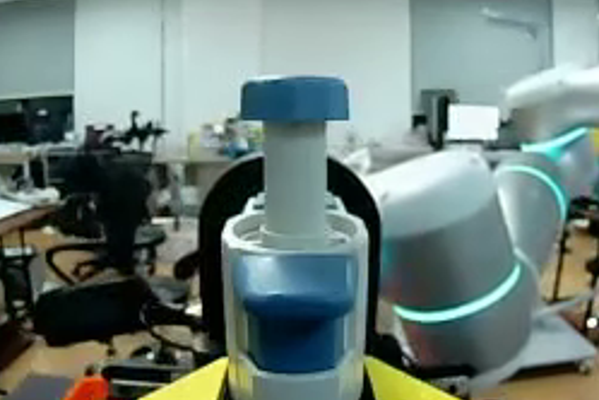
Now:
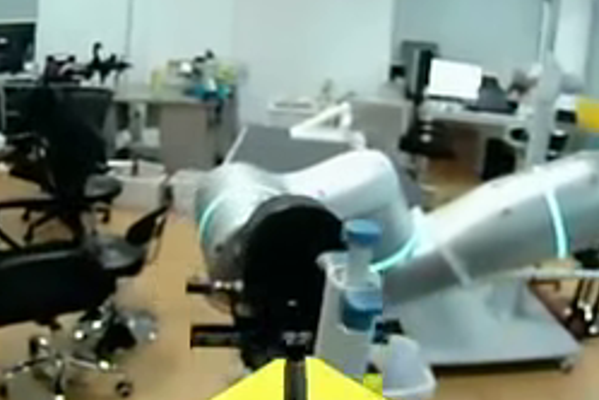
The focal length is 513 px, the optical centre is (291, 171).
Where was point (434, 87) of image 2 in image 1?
[454, 132]
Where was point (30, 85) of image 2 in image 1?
[71, 153]
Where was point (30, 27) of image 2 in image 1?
[68, 99]
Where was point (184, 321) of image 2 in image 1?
hidden
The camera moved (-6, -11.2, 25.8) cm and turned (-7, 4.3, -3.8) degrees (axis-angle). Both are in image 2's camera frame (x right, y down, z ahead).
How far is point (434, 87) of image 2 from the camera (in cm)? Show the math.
Same point in image 1: (454, 132)
Lens distortion: too large to triangulate
Estimated depth ≈ 490.5 cm
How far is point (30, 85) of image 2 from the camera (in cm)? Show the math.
Same point in image 1: (71, 153)
Lens distortion: too large to triangulate
Estimated depth ≈ 442.2 cm
